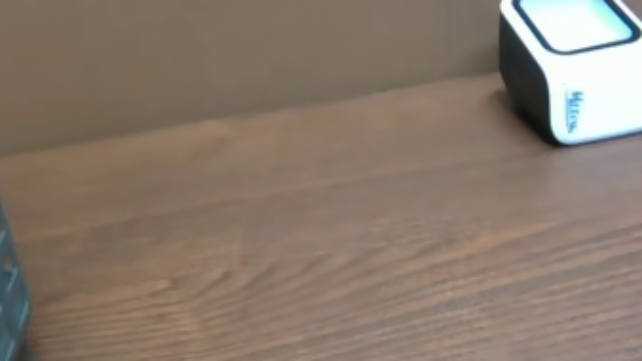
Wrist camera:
<question>How far does the camera sit from the spot at (456, 71)? Answer in inches. No need to be exact.</question>
<answer>25 inches.</answer>
<question>In this picture, how far from the camera is the spot at (335, 185)? Answer in inches. No need to be exact.</question>
<answer>19 inches.</answer>
<question>Please compare the spot at (198, 2) and the spot at (532, 337) and say which is nearer to the camera.</question>
<answer>The spot at (532, 337).</answer>
<question>Along the viewing direction, how far away is the spot at (464, 113)? Answer in inches. No need to be exact.</question>
<answer>22 inches.</answer>
<question>distance camera the spot at (397, 342)
Answer in inches. No need to be exact.</question>
<answer>13 inches.</answer>
<question>Distance of the spot at (530, 293) from the lens? Answer in inches. No need to be exact.</question>
<answer>14 inches.</answer>
